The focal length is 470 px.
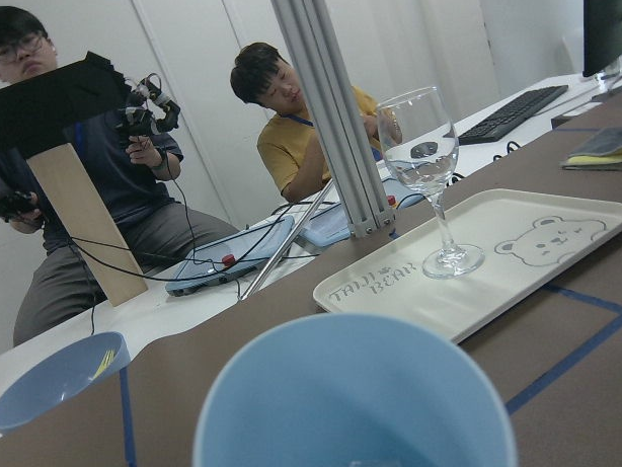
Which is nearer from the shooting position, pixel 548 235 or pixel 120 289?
pixel 548 235

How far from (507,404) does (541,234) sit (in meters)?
0.252

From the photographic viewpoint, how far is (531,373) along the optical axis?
1.147 ft

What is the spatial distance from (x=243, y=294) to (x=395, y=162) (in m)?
0.493

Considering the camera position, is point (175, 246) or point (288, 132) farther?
point (288, 132)

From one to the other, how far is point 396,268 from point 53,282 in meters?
1.099

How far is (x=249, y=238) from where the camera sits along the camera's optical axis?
115.6 centimetres

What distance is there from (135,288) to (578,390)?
1.056 metres

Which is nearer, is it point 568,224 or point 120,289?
point 568,224

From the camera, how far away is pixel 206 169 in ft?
8.251

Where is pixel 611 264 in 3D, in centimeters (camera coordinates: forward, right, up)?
(42.9, 27.6, -2.9)

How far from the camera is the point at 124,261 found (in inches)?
45.45

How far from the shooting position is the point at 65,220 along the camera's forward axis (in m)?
1.099

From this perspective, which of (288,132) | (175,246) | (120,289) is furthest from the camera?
(288,132)

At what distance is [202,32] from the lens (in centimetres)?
237.6

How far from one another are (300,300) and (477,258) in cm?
22.0

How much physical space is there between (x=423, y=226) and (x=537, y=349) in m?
0.286

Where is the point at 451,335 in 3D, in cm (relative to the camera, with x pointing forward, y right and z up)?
(41.8, 12.5, -9.1)

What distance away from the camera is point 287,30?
609mm

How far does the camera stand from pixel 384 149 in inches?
19.11

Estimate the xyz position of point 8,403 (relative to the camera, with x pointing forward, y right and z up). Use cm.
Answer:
(67.6, -43.4, -24.4)

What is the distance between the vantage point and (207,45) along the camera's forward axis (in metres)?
2.395

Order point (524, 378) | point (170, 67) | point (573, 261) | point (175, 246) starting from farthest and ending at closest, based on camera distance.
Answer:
1. point (170, 67)
2. point (175, 246)
3. point (573, 261)
4. point (524, 378)
